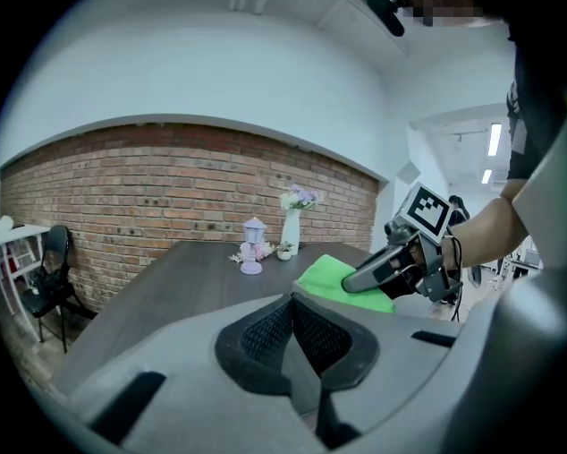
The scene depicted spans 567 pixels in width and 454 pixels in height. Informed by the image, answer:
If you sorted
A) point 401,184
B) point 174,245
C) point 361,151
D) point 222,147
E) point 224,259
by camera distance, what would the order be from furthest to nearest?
point 401,184 → point 361,151 → point 222,147 → point 174,245 → point 224,259

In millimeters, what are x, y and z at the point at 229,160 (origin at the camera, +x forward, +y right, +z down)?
(720, -318, -389)

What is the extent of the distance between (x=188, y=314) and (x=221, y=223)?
601 millimetres

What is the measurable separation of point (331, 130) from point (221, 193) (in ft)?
2.743

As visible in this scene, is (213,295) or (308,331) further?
(213,295)

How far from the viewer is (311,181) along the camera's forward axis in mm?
938

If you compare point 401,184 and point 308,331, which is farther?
point 401,184

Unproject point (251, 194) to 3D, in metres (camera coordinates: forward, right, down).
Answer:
(0.800, -0.193, -0.196)

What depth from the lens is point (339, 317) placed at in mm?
65

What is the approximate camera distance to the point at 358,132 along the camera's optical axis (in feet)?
2.887

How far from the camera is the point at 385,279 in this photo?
0.496 ft

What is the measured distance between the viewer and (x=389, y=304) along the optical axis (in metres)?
0.153

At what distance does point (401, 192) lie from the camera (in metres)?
1.129

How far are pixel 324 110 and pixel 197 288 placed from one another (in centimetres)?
117.8

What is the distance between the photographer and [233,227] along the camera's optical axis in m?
0.787

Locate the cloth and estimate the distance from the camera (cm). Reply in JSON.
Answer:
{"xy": [336, 277], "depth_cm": 20.2}

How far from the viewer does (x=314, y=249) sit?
32.55 inches

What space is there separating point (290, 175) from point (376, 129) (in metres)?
1.020
